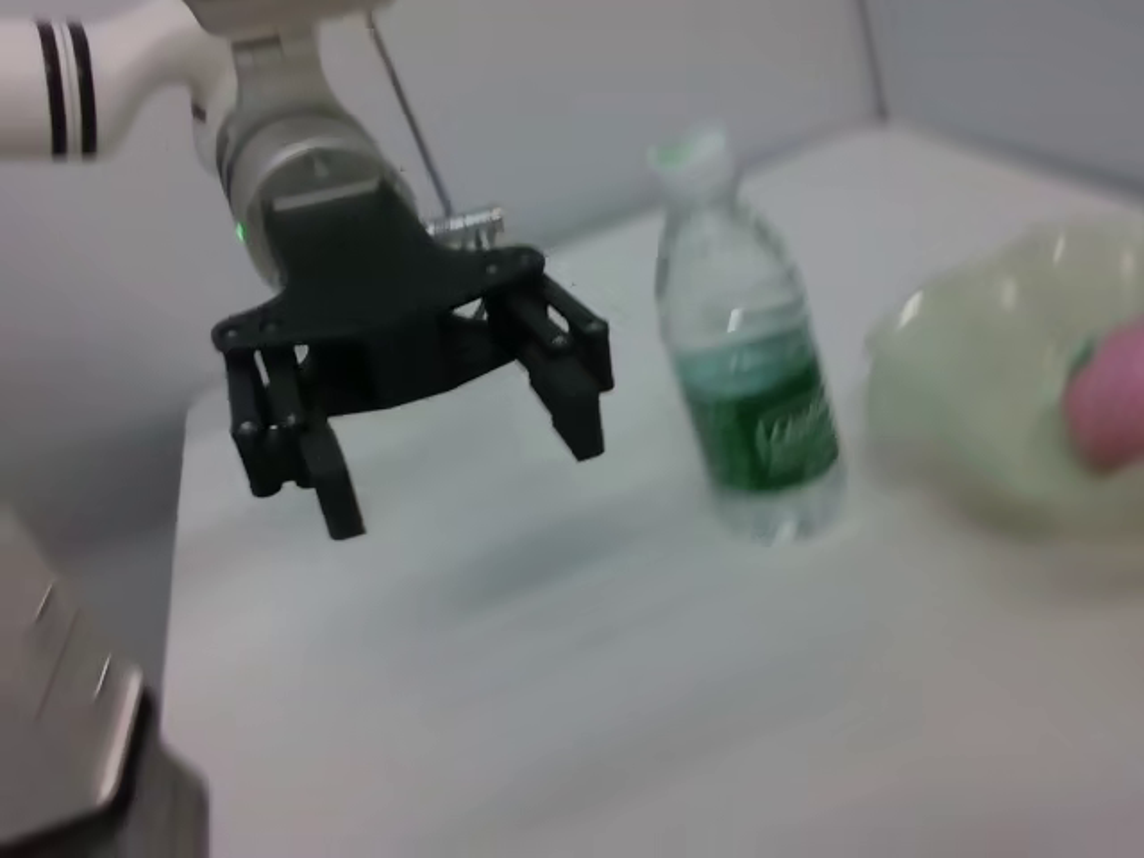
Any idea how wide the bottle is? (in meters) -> 0.058 meters
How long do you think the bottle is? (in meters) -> 0.177 meters
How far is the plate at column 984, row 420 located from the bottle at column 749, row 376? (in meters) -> 0.132 meters
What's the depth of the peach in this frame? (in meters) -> 0.414 meters
